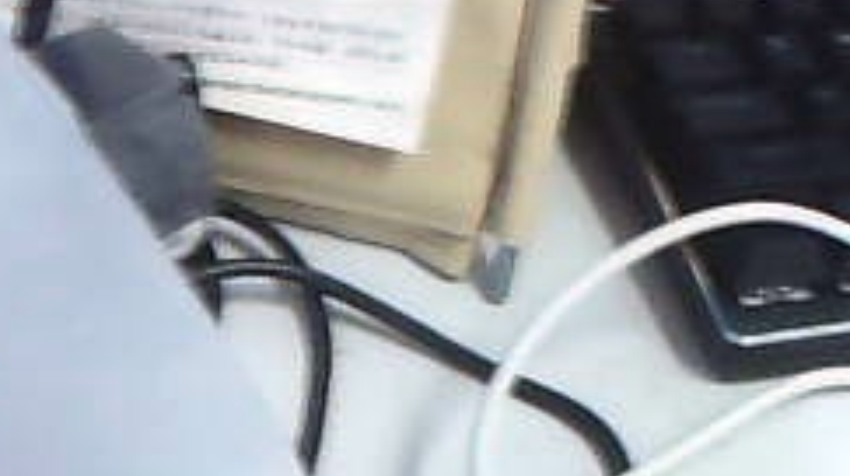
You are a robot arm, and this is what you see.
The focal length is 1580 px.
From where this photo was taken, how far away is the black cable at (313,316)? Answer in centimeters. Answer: 33.4 centimetres.
